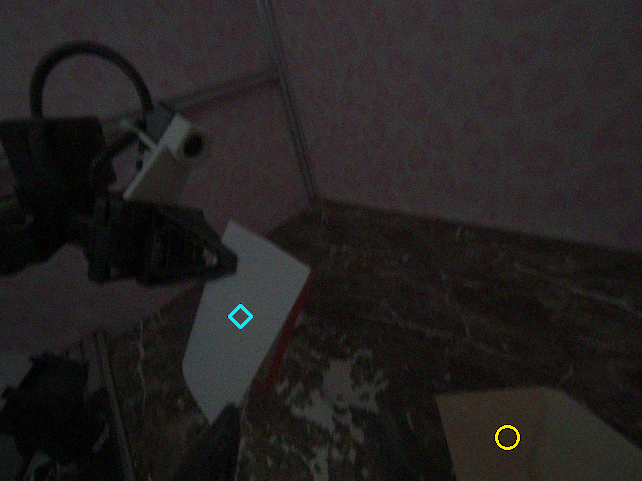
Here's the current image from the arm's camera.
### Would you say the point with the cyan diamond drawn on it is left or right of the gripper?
left

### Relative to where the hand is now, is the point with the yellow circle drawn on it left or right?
right

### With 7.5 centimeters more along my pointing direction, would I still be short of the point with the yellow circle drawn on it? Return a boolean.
true

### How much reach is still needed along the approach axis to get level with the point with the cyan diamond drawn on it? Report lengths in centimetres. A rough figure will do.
10

